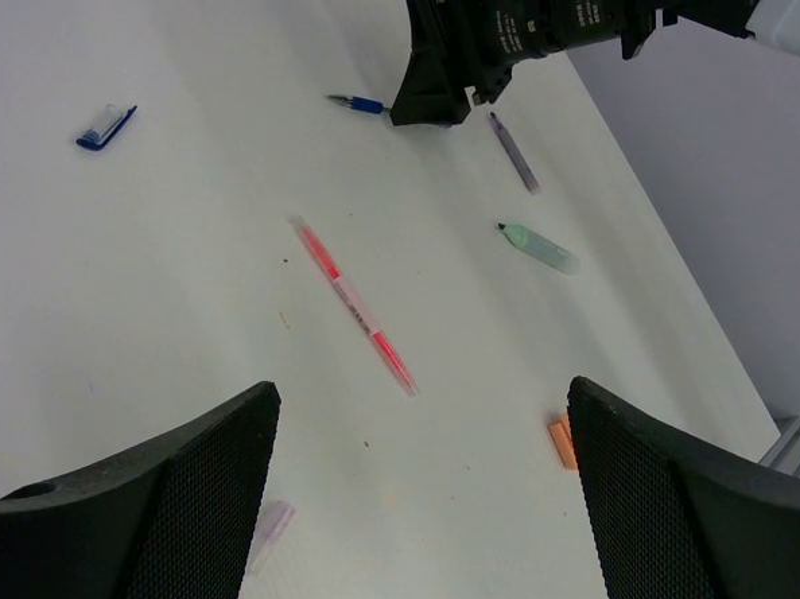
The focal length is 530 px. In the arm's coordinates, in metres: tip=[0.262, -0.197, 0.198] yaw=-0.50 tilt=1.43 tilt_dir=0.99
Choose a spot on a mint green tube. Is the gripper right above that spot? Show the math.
Mint green tube: at (523, 238)
Where the gripper would land: (238, 506)
Error right in the picture: about 0.221 m
Error up in the picture: about 0.271 m
Picture right, in the arm's axes = (cos(yaw), sin(yaw)) = (cos(-0.50), sin(-0.50)) = (0.878, -0.479)
Picture up, in the arm's axes = (-sin(yaw), cos(yaw)) = (0.479, 0.878)
Move = error right * picture right + error up * picture up = 0.221 * (0.878, -0.479) + 0.271 * (0.479, 0.878) = (0.324, 0.132) m
New position = tip + move = (0.262, -0.197) + (0.324, 0.132) = (0.586, -0.065) m
Length of the move = sqrt(0.324^2 + 0.132^2) = 0.350 m
Lined up (within 0.02 m)? 0.350 >= 0.02, so no
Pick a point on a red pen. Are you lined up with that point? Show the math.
Red pen: at (311, 241)
Where the gripper would land: (238, 506)
Error right in the picture: about 0.018 m
Error up in the picture: about 0.186 m
Picture right, in the arm's axes = (cos(yaw), sin(yaw)) = (cos(-0.50), sin(-0.50)) = (0.878, -0.479)
Picture up, in the arm's axes = (-sin(yaw), cos(yaw)) = (0.479, 0.878)
Move = error right * picture right + error up * picture up = 0.018 * (0.878, -0.479) + 0.186 * (0.479, 0.878) = (0.105, 0.155) m
New position = tip + move = (0.262, -0.197) + (0.105, 0.155) = (0.367, -0.042) m
Length of the move = sqrt(0.105^2 + 0.155^2) = 0.187 m
Lined up (within 0.02 m)? 0.187 >= 0.02, so no
